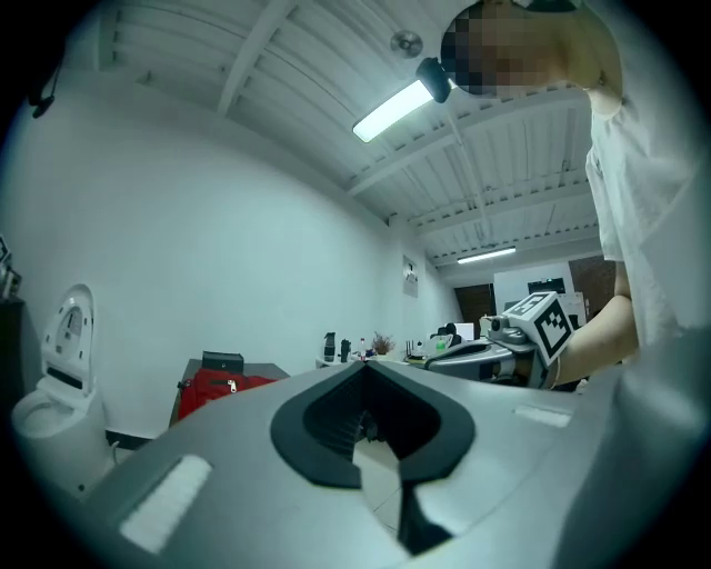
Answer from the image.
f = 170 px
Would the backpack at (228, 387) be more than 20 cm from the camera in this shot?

Yes.

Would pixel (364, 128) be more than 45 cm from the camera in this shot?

Yes.

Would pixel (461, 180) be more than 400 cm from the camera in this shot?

No.

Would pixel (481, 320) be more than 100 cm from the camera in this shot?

Yes.

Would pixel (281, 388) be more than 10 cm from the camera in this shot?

No.

